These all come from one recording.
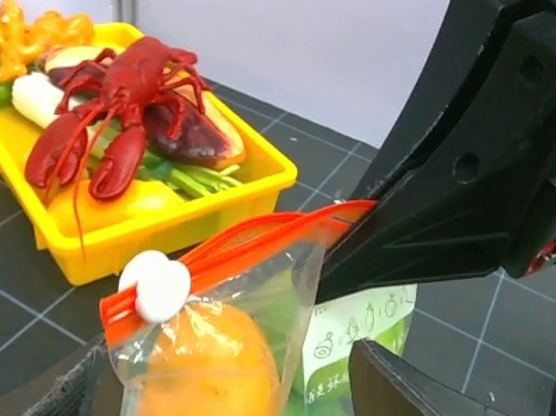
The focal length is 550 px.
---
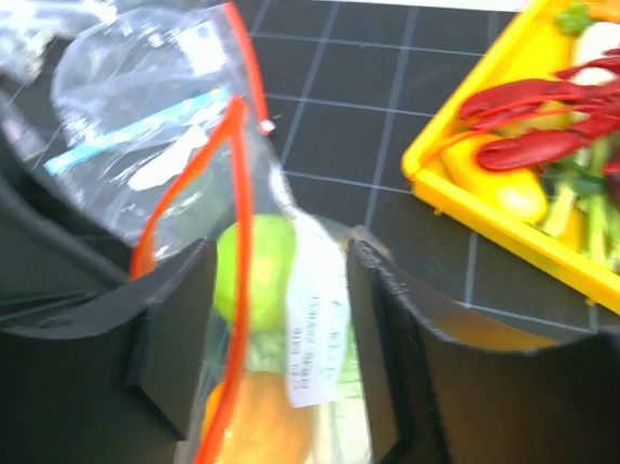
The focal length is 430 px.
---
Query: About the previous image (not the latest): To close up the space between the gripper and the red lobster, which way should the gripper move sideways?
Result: Left.
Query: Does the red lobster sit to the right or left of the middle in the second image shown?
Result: Right.
